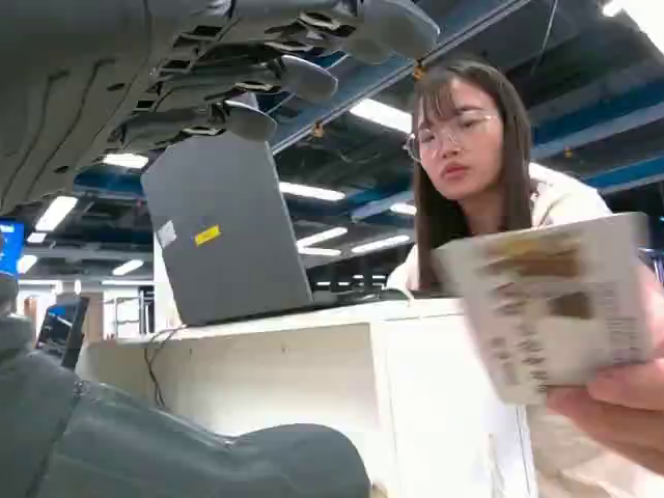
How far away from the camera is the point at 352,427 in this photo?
632 millimetres

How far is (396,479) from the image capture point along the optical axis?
345mm

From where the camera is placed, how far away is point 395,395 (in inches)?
14.02

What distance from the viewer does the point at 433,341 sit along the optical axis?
0.394m

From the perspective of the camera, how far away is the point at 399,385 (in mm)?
361

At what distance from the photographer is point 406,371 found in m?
0.369

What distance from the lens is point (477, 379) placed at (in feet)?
1.382

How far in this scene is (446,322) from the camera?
41.2 cm
